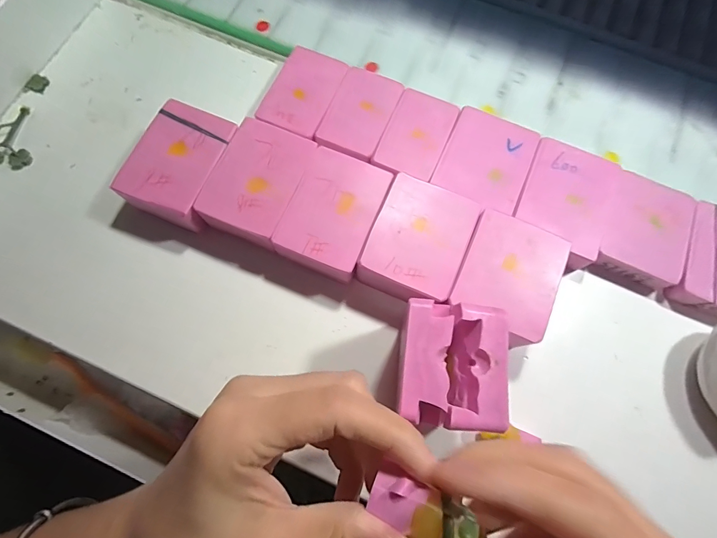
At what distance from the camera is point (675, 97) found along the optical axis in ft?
0.949

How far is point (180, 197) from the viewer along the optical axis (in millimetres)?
224

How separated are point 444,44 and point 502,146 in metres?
0.107

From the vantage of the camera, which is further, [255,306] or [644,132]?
[644,132]

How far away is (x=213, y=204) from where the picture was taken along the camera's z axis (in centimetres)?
22.7

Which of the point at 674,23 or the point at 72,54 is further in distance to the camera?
the point at 674,23

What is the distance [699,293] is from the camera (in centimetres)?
23.8

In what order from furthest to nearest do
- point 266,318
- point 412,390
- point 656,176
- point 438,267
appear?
point 656,176, point 266,318, point 438,267, point 412,390

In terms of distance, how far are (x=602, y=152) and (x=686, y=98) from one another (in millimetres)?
90

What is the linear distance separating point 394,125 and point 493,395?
0.188 meters

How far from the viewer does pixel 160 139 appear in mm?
235

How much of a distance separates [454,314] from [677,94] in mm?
282

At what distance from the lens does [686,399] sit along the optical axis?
232mm

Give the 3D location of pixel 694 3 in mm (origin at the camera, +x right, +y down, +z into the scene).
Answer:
(301, -238, 333)

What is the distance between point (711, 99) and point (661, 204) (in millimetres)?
119

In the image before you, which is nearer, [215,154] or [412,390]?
[412,390]

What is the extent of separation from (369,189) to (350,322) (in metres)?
0.086

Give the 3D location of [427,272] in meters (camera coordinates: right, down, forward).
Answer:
(0.040, 0.002, 0.216)

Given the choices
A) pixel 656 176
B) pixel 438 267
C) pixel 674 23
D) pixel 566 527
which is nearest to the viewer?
pixel 566 527

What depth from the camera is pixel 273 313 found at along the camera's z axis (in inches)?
9.47

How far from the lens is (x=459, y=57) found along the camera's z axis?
296mm

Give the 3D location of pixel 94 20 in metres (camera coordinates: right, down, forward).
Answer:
(-0.214, -0.201, 0.301)

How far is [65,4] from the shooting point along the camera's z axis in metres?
0.284
